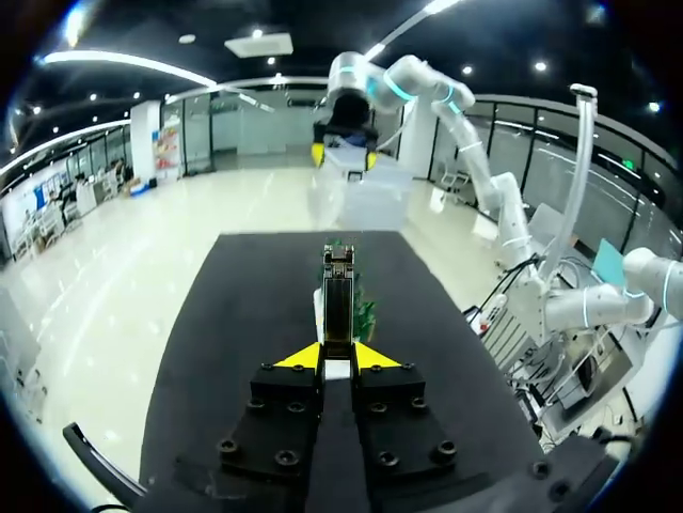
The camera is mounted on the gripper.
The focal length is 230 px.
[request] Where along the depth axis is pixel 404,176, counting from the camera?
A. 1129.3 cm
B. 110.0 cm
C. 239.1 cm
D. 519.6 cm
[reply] C
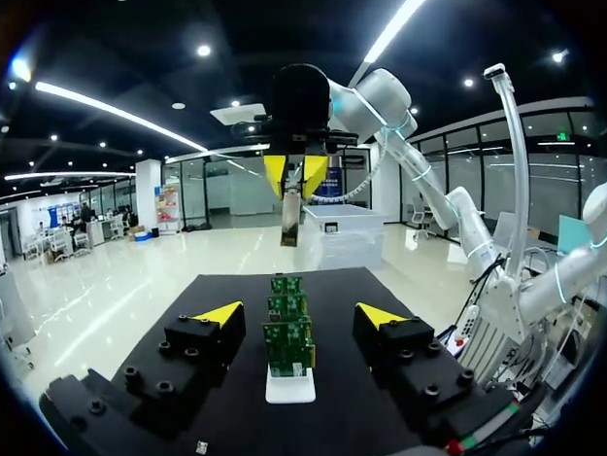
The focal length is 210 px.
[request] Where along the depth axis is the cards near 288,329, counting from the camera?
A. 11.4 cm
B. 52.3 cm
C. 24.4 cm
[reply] C
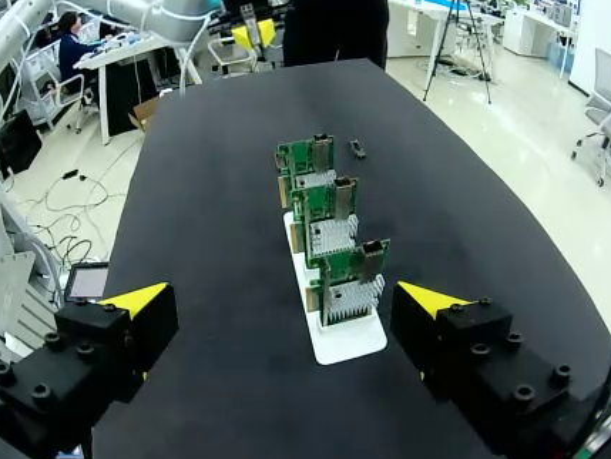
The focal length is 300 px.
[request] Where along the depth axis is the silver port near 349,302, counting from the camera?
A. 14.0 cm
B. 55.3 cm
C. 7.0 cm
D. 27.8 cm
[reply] D
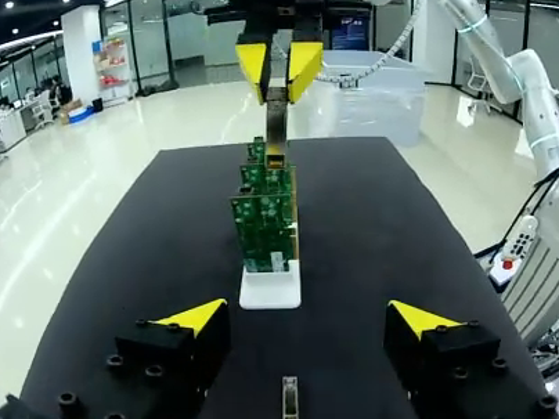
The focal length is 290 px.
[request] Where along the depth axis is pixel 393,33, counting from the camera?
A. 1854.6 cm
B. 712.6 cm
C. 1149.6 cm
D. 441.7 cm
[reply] D
